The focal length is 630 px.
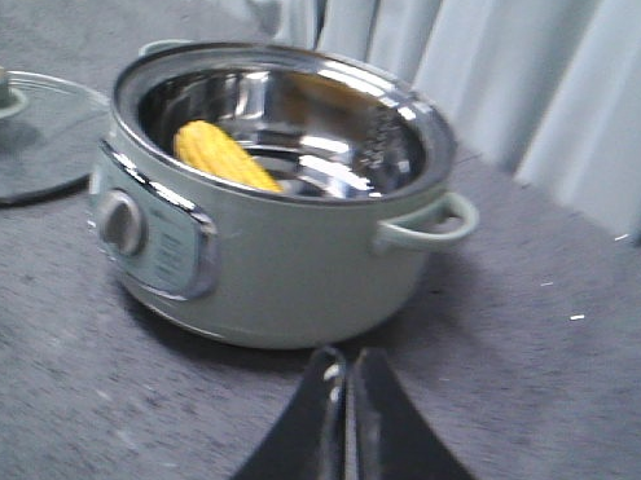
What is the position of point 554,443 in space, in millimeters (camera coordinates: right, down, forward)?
(152, 132, 412)

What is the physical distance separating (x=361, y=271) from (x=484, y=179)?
36.4cm

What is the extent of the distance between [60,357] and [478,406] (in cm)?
26.9

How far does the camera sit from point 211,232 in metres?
0.35

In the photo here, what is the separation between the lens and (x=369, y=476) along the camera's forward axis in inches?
3.00

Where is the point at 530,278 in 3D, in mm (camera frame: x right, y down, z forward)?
(187, 35, 559)

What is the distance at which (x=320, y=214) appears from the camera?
13.70 inches

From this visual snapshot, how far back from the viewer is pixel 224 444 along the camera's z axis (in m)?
0.37

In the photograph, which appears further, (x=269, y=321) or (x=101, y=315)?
(x=101, y=315)

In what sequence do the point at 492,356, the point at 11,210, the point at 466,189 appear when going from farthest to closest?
the point at 466,189 → the point at 11,210 → the point at 492,356

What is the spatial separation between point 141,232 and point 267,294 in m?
0.08

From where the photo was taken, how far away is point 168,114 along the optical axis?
1.511 ft

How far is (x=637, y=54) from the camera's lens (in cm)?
59.2

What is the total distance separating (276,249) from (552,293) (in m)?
0.30

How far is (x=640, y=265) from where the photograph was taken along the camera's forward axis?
0.61 m

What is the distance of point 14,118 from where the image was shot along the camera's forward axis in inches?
24.43

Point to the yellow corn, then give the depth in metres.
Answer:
(227, 157), 0.439 metres

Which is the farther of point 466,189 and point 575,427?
point 466,189
